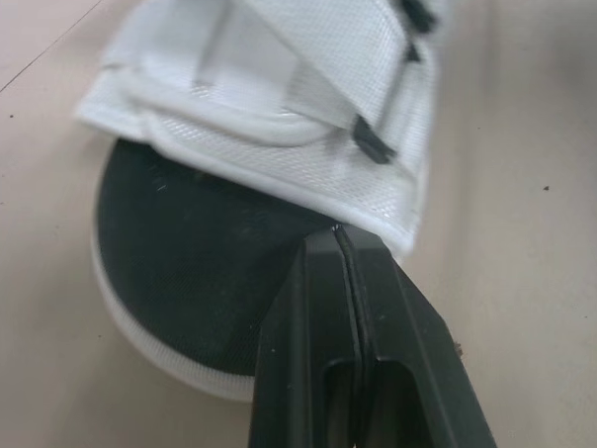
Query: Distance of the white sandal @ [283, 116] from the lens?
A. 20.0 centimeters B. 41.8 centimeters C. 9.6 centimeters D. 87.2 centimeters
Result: C. 9.6 centimeters
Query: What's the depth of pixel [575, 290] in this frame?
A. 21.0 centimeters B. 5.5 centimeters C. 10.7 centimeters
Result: C. 10.7 centimeters
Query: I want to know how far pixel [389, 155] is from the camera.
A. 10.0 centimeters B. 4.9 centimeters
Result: A. 10.0 centimeters
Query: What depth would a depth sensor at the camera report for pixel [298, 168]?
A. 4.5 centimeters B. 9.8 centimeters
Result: B. 9.8 centimeters
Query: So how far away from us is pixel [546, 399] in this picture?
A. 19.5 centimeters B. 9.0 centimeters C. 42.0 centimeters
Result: B. 9.0 centimeters
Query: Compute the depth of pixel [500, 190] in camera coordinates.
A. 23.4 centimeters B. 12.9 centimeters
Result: B. 12.9 centimeters
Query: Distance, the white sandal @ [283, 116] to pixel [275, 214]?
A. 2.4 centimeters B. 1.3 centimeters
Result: A. 2.4 centimeters
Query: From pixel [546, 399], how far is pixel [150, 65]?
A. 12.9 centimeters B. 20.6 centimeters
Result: A. 12.9 centimeters
